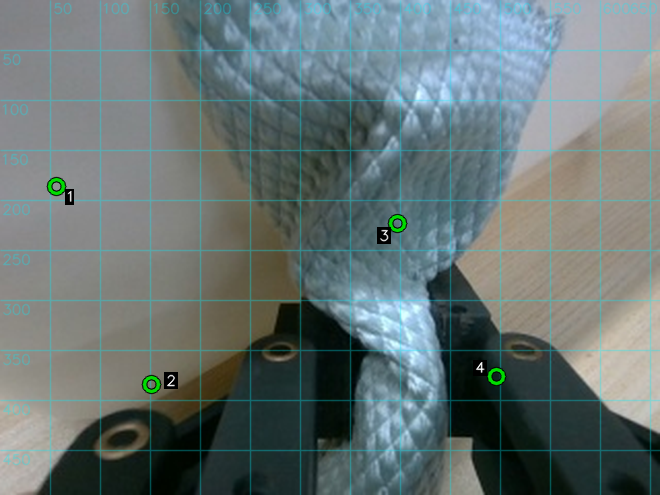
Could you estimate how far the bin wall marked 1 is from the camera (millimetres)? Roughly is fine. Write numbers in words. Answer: Sixty millimetres.
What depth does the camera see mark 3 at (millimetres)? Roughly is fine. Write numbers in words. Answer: Seventy-three millimetres.
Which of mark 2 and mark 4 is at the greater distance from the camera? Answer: Mark 2.
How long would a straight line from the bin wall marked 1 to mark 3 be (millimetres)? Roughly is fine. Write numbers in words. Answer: Forty-nine millimetres.
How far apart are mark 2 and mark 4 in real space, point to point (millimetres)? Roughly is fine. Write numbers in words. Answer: Eighty-two millimetres.
